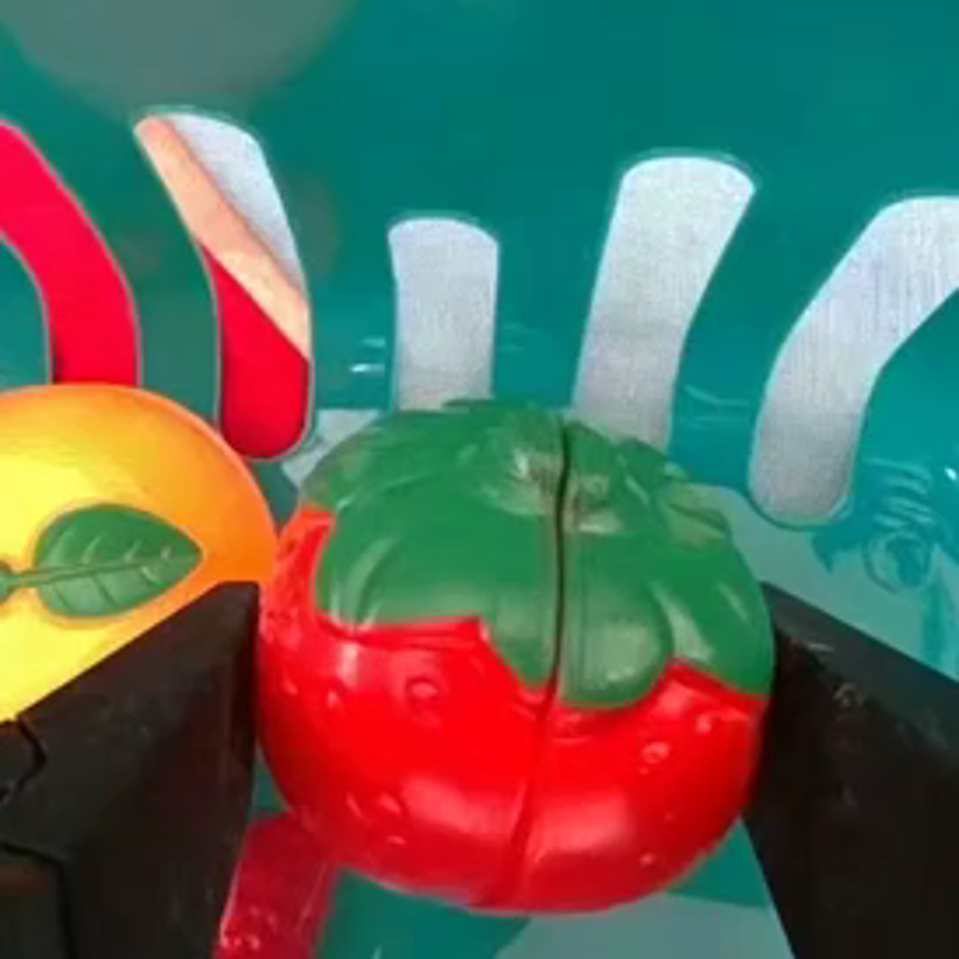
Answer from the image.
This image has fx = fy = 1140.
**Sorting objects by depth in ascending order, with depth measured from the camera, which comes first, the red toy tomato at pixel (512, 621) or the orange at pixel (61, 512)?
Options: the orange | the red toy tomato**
the red toy tomato

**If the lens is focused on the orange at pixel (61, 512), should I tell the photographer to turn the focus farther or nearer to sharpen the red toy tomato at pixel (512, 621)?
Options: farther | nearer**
nearer

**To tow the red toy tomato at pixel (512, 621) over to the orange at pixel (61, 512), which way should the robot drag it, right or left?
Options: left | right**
left

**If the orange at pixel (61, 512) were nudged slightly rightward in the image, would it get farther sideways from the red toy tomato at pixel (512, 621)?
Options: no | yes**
no

